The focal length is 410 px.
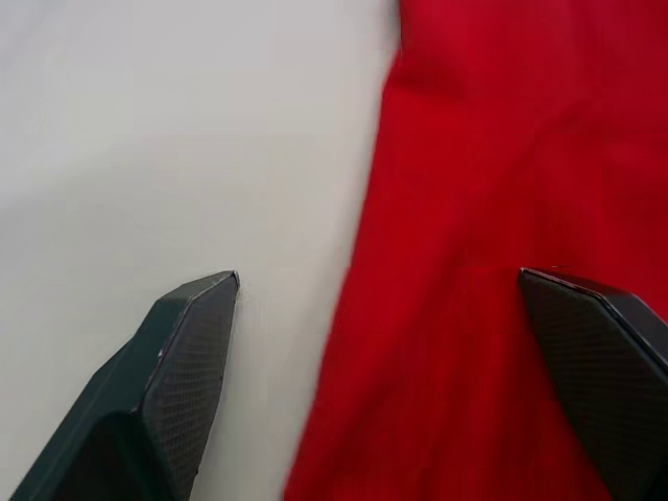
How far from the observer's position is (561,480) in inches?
3.08

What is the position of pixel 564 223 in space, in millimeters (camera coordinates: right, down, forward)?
(57, -6, 101)

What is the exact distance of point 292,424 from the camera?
0.089 metres

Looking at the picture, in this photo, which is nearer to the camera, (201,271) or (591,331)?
(591,331)

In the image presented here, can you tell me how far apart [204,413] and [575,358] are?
0.069 metres

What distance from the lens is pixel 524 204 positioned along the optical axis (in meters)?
0.102

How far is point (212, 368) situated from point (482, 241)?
0.066m

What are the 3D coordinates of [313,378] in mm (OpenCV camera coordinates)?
(-4, 29, 92)

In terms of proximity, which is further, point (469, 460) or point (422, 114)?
point (422, 114)

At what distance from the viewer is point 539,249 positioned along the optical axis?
99mm

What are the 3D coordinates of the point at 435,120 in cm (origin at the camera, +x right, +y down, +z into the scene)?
(2.8, -3.5, 11.1)

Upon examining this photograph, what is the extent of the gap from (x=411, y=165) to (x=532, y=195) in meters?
0.032

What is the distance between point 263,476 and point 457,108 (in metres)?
0.103

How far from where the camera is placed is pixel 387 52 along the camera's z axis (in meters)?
0.137

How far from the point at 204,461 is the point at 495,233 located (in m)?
0.083

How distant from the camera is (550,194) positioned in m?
0.104

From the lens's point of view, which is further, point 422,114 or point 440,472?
point 422,114

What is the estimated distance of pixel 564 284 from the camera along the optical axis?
3.18 inches

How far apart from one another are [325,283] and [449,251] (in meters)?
0.031

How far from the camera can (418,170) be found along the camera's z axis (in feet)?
0.339

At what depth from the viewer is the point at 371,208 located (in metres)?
0.106
